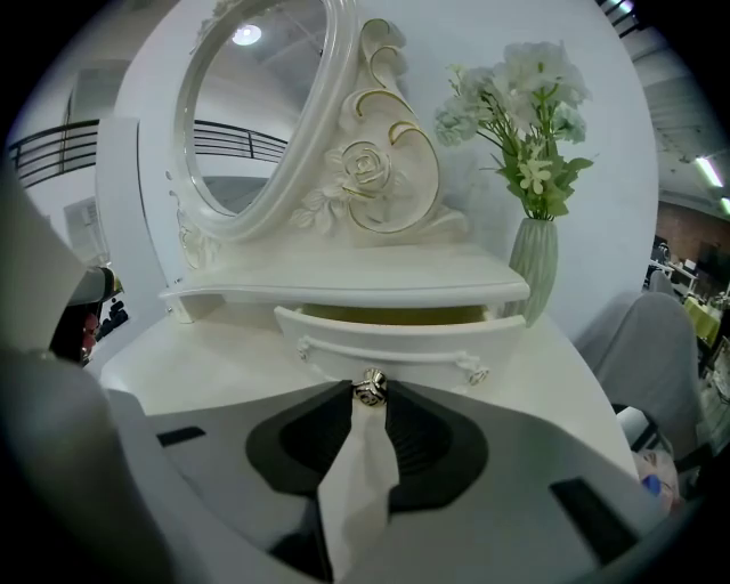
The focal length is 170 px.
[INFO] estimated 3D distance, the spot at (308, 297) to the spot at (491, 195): 225 mm
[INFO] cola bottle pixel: can't see any cola bottle
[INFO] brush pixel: no brush visible
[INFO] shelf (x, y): (342, 288)
